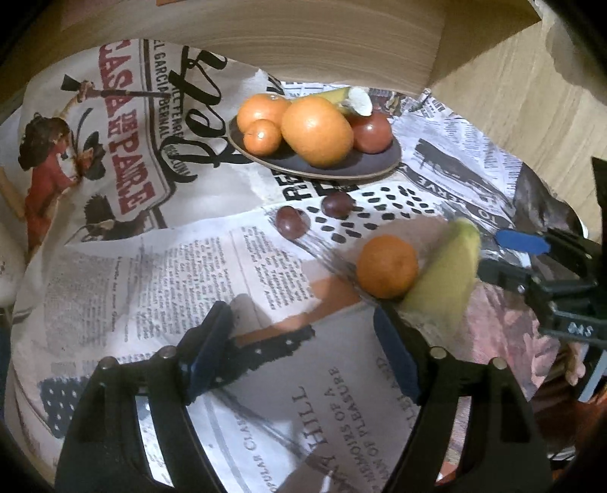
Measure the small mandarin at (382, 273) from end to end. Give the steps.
Real size ≈ 3.7 cm
Edge pixels: (370, 295), (403, 239)
Apparent size = √((403 − 370)² + (295 − 239)²) = 65 px
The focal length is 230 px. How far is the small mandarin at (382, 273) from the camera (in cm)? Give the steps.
Depth = focal length × real size ÷ apparent size = 230 × 3.7 ÷ 65 = 13.1 cm
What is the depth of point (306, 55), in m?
0.29
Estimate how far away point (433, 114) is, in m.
0.39
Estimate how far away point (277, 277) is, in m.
0.14
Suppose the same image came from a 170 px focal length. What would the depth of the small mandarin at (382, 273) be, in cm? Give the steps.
Depth = focal length × real size ÷ apparent size = 170 × 3.7 ÷ 65 = 9.7 cm
